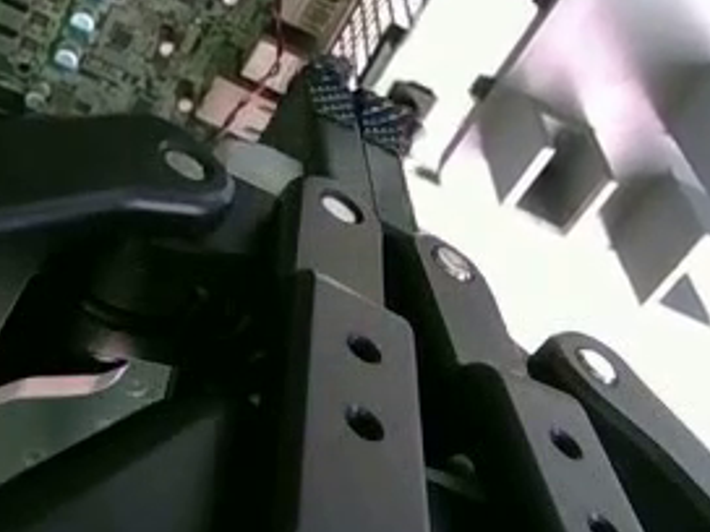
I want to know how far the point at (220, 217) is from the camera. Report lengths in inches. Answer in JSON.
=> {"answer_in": 4.4}
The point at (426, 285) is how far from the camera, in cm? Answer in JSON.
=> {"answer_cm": 12.0}
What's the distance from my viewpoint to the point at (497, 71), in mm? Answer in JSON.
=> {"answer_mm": 383}
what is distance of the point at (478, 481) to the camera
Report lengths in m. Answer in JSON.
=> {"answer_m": 0.097}
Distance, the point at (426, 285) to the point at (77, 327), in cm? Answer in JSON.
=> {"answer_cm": 4.0}
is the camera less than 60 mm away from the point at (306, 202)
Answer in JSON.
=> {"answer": false}
